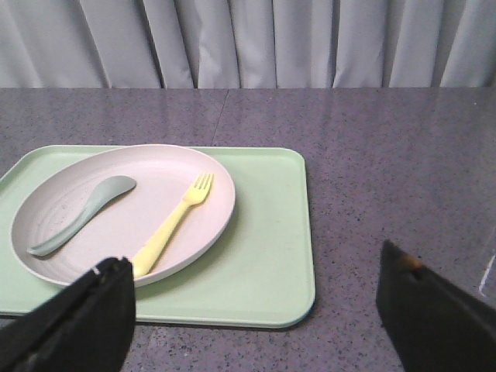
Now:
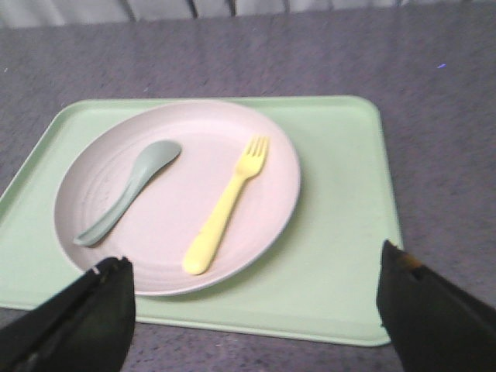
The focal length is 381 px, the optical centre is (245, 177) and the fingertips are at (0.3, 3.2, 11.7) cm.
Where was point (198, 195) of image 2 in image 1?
[146, 218]
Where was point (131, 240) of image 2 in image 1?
[80, 253]
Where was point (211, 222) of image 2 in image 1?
[156, 237]
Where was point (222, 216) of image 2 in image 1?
[166, 233]
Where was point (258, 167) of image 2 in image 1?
[202, 197]
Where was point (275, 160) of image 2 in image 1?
[217, 192]
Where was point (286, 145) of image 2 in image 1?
[227, 181]
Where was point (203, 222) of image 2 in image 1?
[148, 237]
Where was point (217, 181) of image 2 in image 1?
[165, 208]
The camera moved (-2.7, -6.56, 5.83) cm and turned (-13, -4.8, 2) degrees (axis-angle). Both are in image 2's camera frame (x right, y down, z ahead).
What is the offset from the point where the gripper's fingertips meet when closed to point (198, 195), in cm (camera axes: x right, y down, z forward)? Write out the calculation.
Match in image 1: (146, 218)
Lens distortion: small
With the camera's turn undone = (146, 218) rotated by (13, 4.8, -2) degrees = (179, 134)
Shift in y = 134 - 195 = -61 px
Pixels from centre = 134 - 177 = -43 px
Depth = (focal length * move down - pixels from centre * move ahead) / shift = (381 * (-6.56) - (-43) * 5.83) / (-61) = (-2499.36 - (-250.69)) / (-61) = -2248.67 / (-61) = 36.9 cm
Right of the camera = (x - centre x) * depth / focal length = (198 - 245) * 36.9 / 381 = -4.6 cm
Down from the camera = (y - centre y) * depth / focal length = (195 - 177) * 36.9 / 381 = 1.7 cm
Offset = (right, down, depth) - fingertips = (-4.6, 1.7, 36.9) - (0.3, 3.2, 11.7) = (-4.9, -1.5, 25.2) cm
Would the fingertips close on that exact spot? no
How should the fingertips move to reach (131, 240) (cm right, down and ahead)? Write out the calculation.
Match in image 1: (80, 253)
Lens distortion: small
With the camera's turn undone = (80, 253) rotated by (13, 4.8, -2) degrees = (121, 169)
Shift in y = 169 - 240 = -71 px
Pixels from centre = 169 - 177 = -8 px
Depth = (focal length * move down - pixels from centre * move ahead) / shift = (381 * (-6.56) - (-8) * 5.83) / (-71) = (-2499.36 - (-46.64)) / (-71) = -2452.72 / (-71) = 34.5 cm
Right of the camera = (x - centre x) * depth / focal length = (131 - 245) * 34.5 / 381 = -10.3 cm
Down from the camera = (y - centre y) * depth / focal length = (240 - 177) * 34.5 / 381 = 5.7 cm
Offset = (right, down, depth) - fingertips = (-10.3, 5.7, 34.5) - (0.3, 3.2, 11.7) = (-10.6, 2.5, 22.8) cm
Would the fingertips close on that exact spot? no
